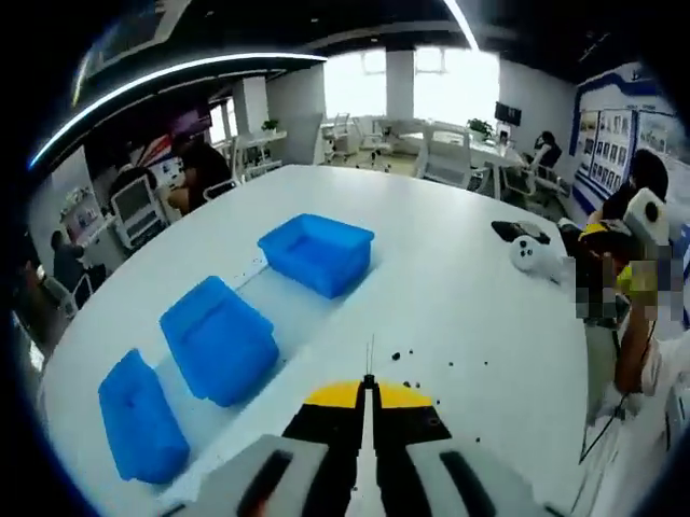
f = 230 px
The distance between the lens and the white table near (474, 323) is 28.4cm.
Measured from the camera, the white controller near (528, 252) is 35.1cm away.
The offset in depth of the spot at pixel (474, 223) relative to the spot at pixel (312, 376) is 25.5cm.
Out of the spot at pixel (247, 264) and the spot at pixel (305, 151), closest to the camera is the spot at pixel (247, 264).
Measured point to point, the white controller near (528, 252) and the white table near (474, 323) are 21.2cm apart.
From where the picture was taken, the spot at pixel (239, 363) is about 20.1cm away.
